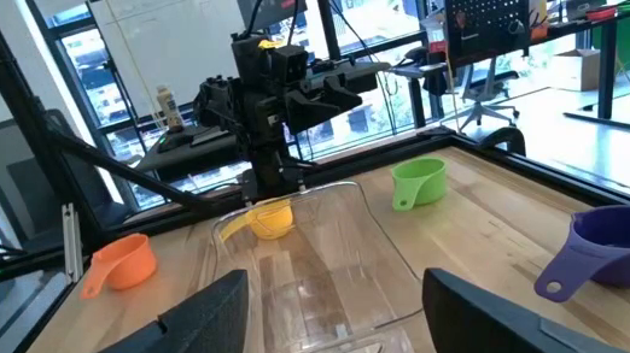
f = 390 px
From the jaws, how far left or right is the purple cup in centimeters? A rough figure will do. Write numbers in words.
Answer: Right by twenty-four centimetres.
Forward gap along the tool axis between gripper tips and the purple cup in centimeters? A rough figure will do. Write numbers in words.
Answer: Nineteen centimetres.
